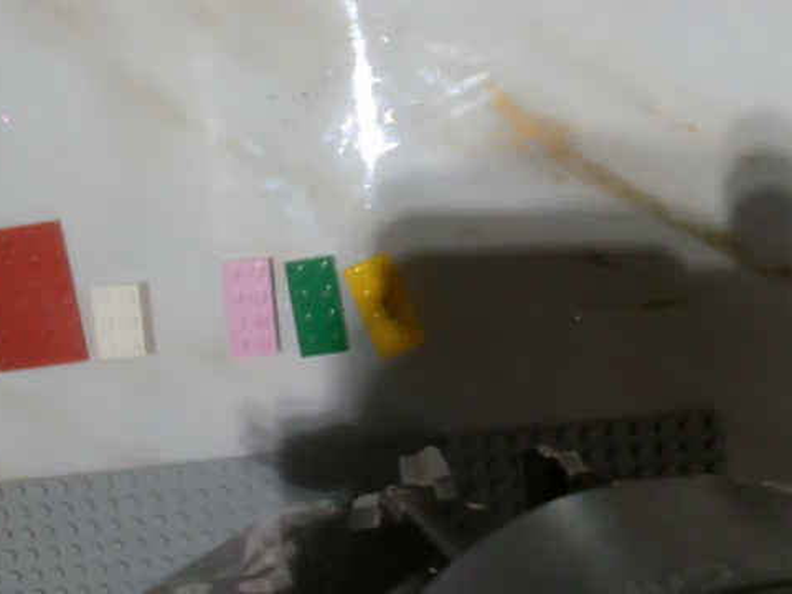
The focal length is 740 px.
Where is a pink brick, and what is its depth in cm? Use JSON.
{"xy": [243, 273], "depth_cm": 24.4}
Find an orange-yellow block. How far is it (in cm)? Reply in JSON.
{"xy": [372, 281], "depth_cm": 24.3}
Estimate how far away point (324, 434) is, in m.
0.257
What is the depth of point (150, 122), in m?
0.242
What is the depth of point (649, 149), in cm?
23.7
